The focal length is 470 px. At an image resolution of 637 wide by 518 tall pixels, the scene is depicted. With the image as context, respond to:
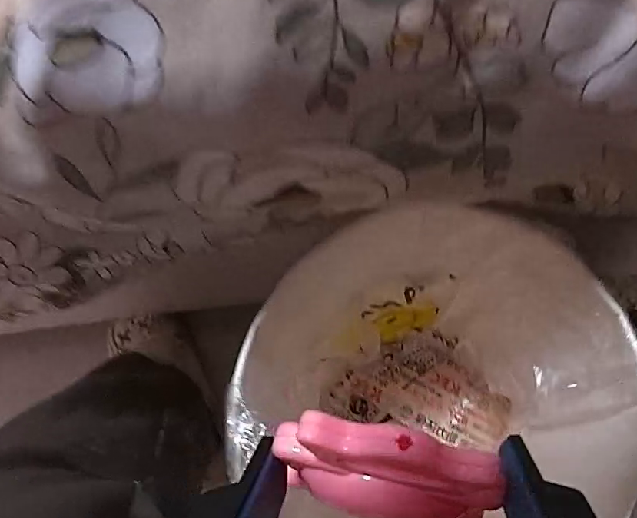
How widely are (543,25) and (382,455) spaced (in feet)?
0.394

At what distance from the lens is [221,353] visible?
21.57 inches

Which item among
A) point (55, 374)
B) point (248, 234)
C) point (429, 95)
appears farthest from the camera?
point (55, 374)

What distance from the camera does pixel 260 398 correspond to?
0.264 m

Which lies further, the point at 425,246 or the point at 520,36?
the point at 425,246

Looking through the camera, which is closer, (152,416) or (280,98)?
(280,98)

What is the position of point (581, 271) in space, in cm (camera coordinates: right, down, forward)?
(15.9, 0.4, 25.6)

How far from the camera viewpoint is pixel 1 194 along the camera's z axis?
153 millimetres

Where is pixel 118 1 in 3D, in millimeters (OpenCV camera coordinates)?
(-56, -71, 107)

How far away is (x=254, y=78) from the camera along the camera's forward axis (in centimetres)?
12.4

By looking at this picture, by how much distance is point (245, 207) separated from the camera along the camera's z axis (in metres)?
0.187

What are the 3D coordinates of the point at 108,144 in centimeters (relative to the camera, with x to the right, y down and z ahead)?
(-6.8, -3.9, 13.9)

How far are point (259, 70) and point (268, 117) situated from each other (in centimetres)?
1.8

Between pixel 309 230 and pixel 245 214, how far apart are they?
0.118m

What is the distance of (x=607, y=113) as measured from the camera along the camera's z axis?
0.425ft

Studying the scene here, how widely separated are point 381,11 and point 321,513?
308 millimetres

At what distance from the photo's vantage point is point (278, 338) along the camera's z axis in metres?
0.286

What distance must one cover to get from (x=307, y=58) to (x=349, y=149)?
0.132 feet

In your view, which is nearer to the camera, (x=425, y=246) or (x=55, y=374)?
(x=425, y=246)

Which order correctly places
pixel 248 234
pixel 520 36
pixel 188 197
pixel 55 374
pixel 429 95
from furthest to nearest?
1. pixel 55 374
2. pixel 248 234
3. pixel 188 197
4. pixel 429 95
5. pixel 520 36

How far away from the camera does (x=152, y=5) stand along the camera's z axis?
10.9 cm

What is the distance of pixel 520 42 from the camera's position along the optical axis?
0.114 meters

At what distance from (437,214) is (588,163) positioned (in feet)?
0.427
